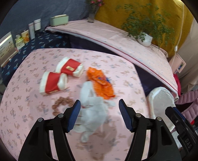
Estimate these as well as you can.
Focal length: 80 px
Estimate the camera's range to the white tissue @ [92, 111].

6.8 inches.

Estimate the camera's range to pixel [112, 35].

22.2 inches.

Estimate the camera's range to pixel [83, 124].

6.5 inches.

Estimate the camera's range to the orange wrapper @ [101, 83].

8.2 inches.

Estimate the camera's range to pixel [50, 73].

8.8 inches.

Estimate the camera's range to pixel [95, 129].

6.9 inches.

